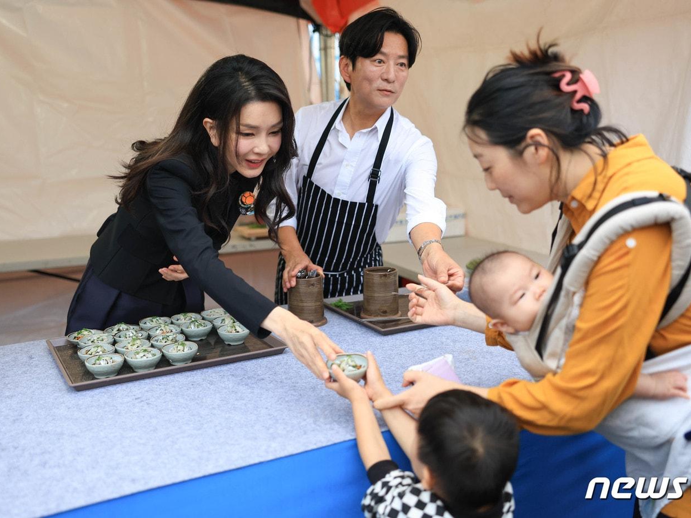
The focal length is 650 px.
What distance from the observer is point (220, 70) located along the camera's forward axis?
5.61 feet

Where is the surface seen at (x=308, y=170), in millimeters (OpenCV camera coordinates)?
(-145, -343, 2504)

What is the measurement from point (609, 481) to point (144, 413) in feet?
3.63

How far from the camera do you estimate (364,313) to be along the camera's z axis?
2.04m

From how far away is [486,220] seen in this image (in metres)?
3.89

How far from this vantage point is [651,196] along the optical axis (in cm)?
100

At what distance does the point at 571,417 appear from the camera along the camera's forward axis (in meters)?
1.09

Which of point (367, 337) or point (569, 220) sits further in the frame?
point (367, 337)

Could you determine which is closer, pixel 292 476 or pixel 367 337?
pixel 292 476

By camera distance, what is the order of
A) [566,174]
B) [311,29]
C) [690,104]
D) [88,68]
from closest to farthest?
1. [566,174]
2. [690,104]
3. [88,68]
4. [311,29]

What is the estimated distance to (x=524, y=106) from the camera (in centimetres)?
110

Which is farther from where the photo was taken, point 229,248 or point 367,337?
point 229,248

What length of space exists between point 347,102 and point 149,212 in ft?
3.06

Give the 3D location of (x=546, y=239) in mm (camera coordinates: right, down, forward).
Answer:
(1054, -102, 3373)

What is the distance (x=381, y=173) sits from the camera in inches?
95.9

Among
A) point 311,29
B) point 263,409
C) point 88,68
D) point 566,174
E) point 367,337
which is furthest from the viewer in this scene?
point 311,29

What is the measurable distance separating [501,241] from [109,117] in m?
2.38

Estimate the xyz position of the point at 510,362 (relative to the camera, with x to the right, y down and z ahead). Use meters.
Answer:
(0.44, 0.28, 1.71)

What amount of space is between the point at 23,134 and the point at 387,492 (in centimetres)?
315

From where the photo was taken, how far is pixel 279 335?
4.94 feet

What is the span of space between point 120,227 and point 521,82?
136cm

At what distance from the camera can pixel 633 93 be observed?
2.72 m

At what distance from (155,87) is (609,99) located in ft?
8.11
